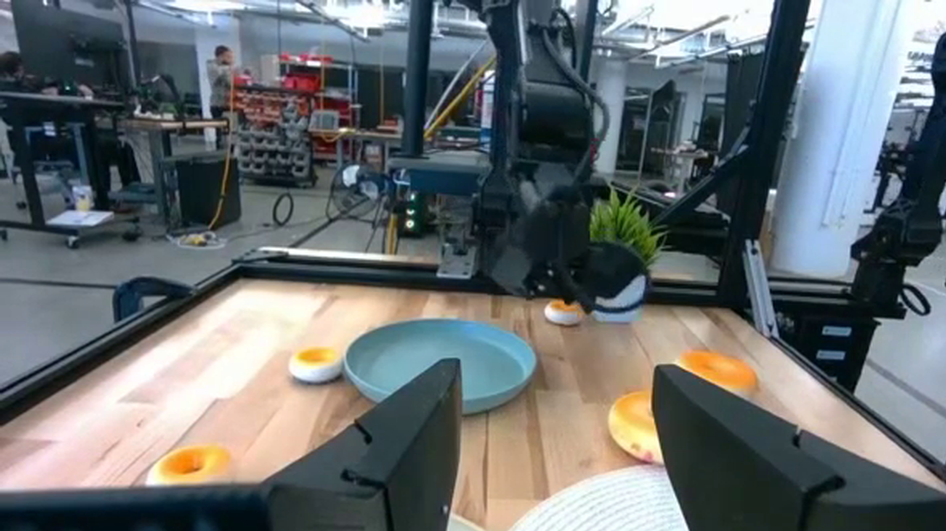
[request] The orange donut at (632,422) would fall on which page of a book spread, left or right, if the image is printed as-is?
[reply] right
[request] Pushing the orange donut rightward: does that bring it nearer the image centre?
[reply] no
